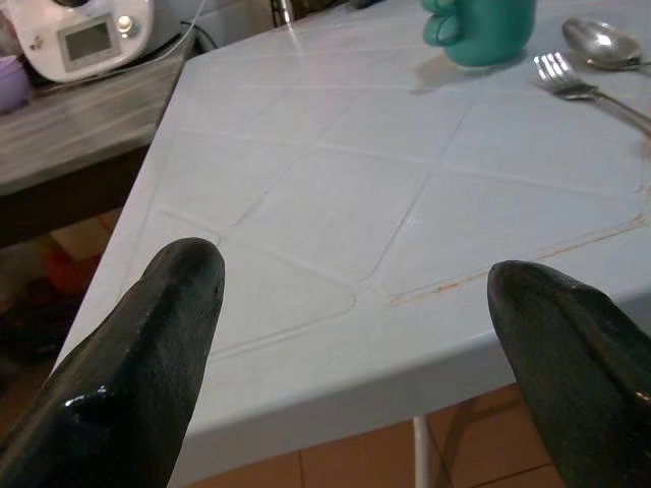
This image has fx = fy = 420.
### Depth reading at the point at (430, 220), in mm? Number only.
218

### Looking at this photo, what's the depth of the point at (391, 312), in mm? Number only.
178

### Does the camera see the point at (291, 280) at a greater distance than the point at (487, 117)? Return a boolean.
False

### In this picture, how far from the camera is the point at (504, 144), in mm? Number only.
255

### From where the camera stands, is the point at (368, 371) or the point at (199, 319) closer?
point at (199, 319)

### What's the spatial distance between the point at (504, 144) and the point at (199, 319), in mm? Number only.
232

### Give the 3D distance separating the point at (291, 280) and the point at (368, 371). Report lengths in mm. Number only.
70

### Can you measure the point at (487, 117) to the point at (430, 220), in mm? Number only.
117

